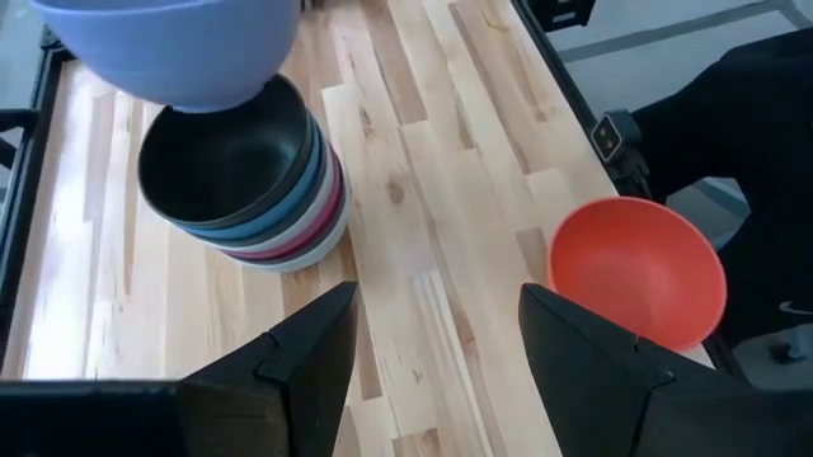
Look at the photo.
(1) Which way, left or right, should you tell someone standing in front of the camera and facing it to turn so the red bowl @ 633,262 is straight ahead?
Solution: Left
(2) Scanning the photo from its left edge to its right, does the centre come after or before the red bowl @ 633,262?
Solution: Before
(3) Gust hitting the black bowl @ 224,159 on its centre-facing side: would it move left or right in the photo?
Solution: Left
